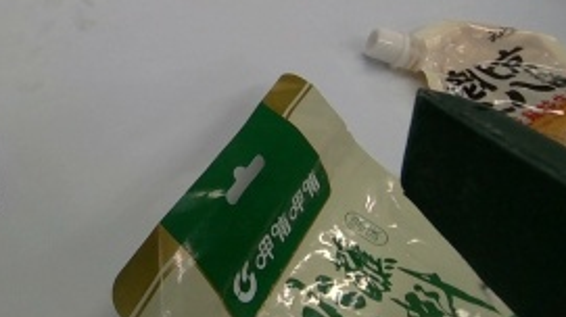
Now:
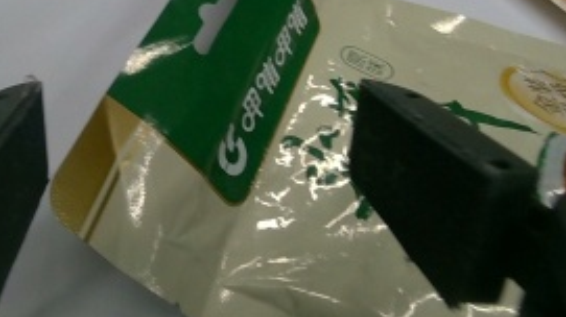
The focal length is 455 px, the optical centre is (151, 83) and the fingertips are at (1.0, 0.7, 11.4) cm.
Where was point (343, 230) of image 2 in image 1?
out of view
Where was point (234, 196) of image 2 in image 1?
out of view
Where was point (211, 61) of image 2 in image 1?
[238, 210]
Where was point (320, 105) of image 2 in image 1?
[322, 258]
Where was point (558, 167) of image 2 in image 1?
out of view
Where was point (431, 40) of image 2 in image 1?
[424, 217]
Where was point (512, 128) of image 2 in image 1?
[480, 305]
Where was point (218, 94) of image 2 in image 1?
[239, 236]
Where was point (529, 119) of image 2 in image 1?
[495, 300]
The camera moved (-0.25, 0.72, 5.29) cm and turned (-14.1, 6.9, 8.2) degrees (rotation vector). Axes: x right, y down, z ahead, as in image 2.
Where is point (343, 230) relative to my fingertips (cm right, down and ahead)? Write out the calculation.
Match in image 1: out of view, so can't triangulate
Estimated depth: about 12.1 cm
Right of the camera = (x - centre x) * depth / focal length = (343 - 151) * 12.1 / 455 = 5.1 cm
Down from the camera = (y - centre y) * depth / focal length = (230 - 83) * 12.1 / 455 = 3.9 cm
From the fingertips = (right, down, depth) - fingertips = (5.1, 3.9, 12.1) - (1.0, 0.7, 11.4) = (4.1, 3.2, 0.7) cm
Between the fingers? no
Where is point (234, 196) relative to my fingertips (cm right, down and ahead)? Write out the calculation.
Match in image 1: out of view, so can't triangulate
Estimated depth: about 11.9 cm
Right of the camera = (x - centre x) * depth / focal length = (234 - 151) * 11.9 / 455 = 2.2 cm
Down from the camera = (y - centre y) * depth / focal length = (196 - 83) * 11.9 / 455 = 3.0 cm
From the fingertips = (right, down, depth) - fingertips = (2.2, 3.0, 11.9) - (1.0, 0.7, 11.4) = (1.2, 2.3, 0.5) cm
Between the fingers? no
